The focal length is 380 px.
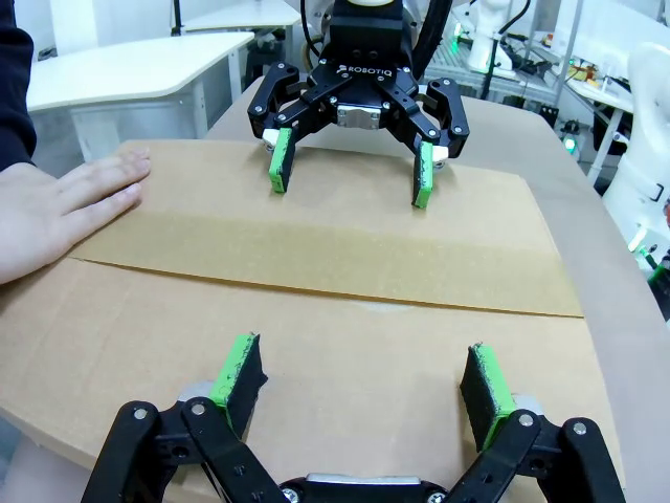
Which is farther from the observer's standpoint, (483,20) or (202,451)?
(483,20)

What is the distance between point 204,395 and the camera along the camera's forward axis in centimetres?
10.4

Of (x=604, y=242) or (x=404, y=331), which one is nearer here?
(x=404, y=331)

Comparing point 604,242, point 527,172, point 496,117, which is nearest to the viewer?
point 604,242

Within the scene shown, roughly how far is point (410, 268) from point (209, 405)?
13.1 cm

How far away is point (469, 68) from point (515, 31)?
3.889 ft

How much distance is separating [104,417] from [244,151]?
8.49 inches

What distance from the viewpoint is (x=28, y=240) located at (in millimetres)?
170

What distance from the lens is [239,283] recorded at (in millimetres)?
182

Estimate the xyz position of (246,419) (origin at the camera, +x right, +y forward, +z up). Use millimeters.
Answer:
(-29, 115, -53)

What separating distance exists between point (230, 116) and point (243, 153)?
0.35 m

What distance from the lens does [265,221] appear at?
0.22 m

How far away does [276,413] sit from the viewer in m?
0.13

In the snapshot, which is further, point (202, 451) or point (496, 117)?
point (496, 117)

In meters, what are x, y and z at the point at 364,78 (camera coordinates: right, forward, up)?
(0.021, 0.251, 0.128)

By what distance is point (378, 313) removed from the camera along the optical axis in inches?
6.67

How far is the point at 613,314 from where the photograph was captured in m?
0.31

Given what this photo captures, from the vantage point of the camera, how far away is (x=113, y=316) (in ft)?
0.52

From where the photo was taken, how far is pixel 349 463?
0.12 m

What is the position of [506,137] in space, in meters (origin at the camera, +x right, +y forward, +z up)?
(0.284, 0.566, 0.198)

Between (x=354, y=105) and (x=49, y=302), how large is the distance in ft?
0.73

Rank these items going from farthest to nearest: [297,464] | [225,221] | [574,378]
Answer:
[225,221]
[574,378]
[297,464]

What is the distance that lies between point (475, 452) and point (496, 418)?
3.6cm
